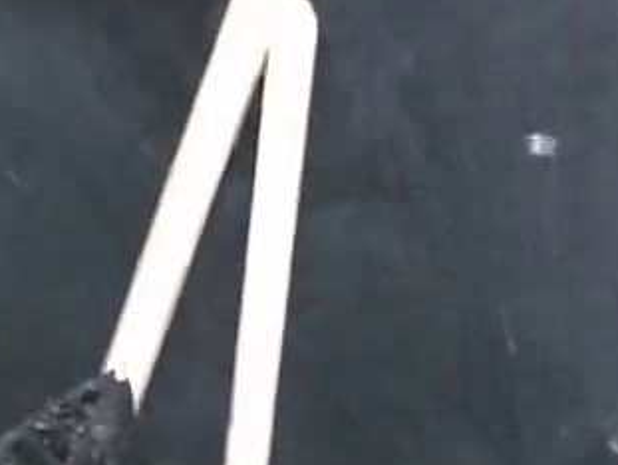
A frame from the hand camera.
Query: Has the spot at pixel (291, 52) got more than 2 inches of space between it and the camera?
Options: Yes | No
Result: Yes
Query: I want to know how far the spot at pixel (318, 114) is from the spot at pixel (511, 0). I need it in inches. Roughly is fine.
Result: 1 inch
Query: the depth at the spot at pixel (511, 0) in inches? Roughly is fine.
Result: 5 inches
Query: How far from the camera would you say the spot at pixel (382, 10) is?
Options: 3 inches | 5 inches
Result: 5 inches
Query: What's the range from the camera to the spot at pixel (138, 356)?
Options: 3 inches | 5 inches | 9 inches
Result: 5 inches
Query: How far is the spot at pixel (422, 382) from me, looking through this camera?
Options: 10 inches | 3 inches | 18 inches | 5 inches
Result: 5 inches
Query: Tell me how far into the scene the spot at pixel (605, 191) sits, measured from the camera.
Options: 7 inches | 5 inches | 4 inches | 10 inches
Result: 5 inches
